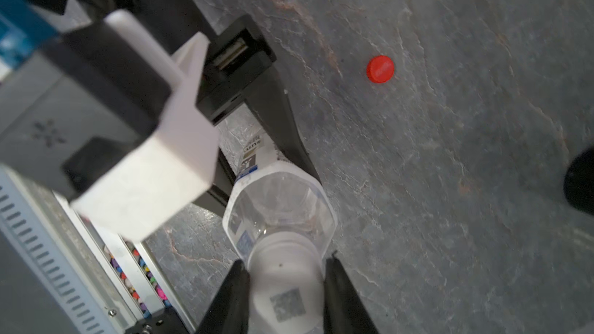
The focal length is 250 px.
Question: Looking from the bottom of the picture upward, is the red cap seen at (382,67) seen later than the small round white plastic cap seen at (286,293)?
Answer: yes

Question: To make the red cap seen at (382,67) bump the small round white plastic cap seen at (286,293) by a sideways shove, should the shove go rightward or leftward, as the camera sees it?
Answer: leftward

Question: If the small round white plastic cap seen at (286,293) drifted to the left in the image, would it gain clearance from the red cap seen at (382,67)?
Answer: yes

